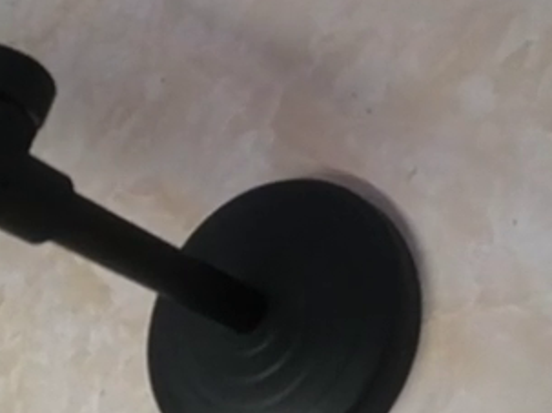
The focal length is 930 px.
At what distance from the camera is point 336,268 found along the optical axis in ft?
1.04

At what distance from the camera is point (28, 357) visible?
42.1 centimetres

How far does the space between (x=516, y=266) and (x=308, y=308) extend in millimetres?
71

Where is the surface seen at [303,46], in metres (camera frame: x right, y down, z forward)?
(0.012, -0.069, 0.395)

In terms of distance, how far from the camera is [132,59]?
1.520ft

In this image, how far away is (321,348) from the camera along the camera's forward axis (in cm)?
30.8

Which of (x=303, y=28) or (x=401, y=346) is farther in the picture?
(x=303, y=28)

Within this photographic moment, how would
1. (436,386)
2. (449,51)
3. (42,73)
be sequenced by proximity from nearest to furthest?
(42,73)
(436,386)
(449,51)

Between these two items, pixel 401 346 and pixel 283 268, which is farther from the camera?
pixel 283 268

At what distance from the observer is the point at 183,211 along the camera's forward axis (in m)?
0.40

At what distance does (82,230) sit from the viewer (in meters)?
0.25

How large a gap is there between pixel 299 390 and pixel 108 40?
0.25 meters

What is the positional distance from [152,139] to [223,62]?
49mm

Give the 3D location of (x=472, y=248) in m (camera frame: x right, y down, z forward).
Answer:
(0.066, 0.014, 0.310)

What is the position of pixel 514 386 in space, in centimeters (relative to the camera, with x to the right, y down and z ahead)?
(7.4, 5.6, 28.3)

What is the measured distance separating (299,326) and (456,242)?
0.06 meters

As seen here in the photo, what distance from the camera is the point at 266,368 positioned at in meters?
0.32

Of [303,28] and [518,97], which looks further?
[303,28]

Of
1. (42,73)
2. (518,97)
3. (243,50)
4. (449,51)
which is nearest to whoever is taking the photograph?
(42,73)

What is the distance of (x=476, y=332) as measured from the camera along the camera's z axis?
11.71 inches

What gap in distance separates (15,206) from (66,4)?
313 millimetres

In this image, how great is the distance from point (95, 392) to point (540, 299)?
0.19m

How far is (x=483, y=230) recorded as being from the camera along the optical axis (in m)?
0.31
